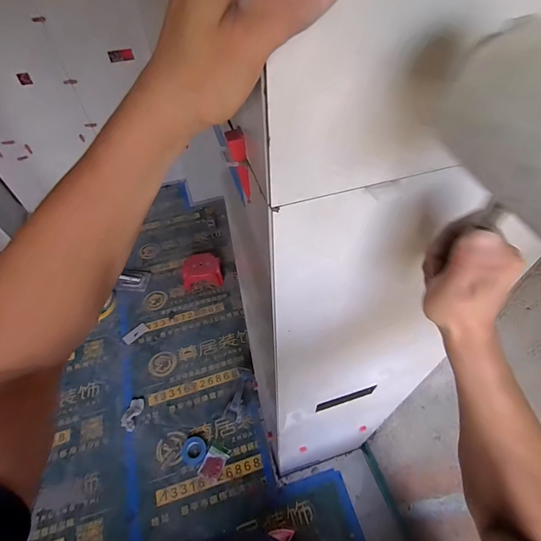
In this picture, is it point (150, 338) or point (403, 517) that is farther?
point (150, 338)

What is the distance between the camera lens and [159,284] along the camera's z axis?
2.267 metres

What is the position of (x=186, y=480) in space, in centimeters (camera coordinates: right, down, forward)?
(-40.8, 101.2, 159.2)

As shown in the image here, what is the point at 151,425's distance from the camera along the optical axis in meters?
1.731

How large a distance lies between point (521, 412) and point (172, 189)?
9.028ft

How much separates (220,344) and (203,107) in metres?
1.954

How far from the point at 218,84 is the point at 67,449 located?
2002 mm

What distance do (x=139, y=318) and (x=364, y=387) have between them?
1674 millimetres

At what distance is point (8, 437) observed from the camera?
0.720 feet

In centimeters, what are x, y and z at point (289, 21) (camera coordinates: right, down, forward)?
(0.9, -11.7, 15.5)

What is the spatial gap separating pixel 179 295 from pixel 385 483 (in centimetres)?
157.8

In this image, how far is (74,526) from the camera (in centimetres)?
148.4

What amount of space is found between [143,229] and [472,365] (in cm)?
247.7

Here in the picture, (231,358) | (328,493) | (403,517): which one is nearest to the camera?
(403,517)

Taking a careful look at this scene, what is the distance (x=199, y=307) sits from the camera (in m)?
2.202

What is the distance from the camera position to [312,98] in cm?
21.3

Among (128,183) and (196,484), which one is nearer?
(128,183)

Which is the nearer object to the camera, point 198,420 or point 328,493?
point 328,493

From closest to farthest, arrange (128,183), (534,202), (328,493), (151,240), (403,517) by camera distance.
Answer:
(534,202), (128,183), (403,517), (328,493), (151,240)

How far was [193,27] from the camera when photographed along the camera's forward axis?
0.162m

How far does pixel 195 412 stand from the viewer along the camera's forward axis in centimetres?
178.2

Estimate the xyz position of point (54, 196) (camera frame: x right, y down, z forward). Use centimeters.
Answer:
(-14.5, -5.0, 22.2)

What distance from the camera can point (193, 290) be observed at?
225.9 centimetres
